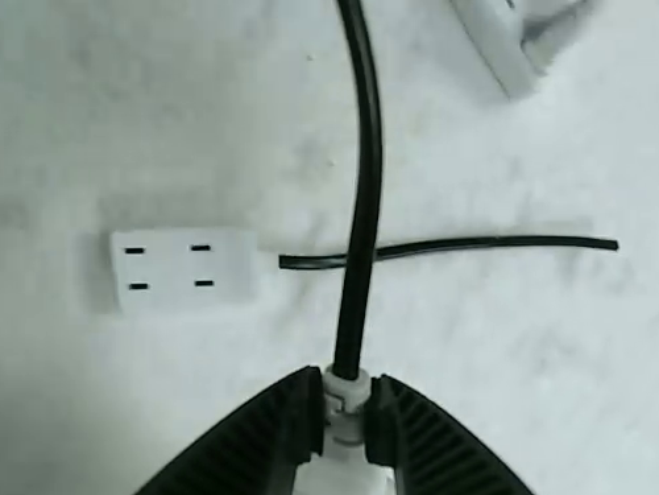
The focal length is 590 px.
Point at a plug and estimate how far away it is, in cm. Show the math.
Pixel: (168, 268)
Edge pixels: (113, 273), (257, 264)
Span in pixels = √((257 - 113)² + (273 - 264)²) = 144 px
Physical span ≈ 5.0 cm
Distance = focal length · physical span / span in pixels = 590 · 5.0 / 144 = 20.5 cm
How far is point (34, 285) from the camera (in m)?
0.21
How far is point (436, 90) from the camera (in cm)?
21.6
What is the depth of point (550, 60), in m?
0.19
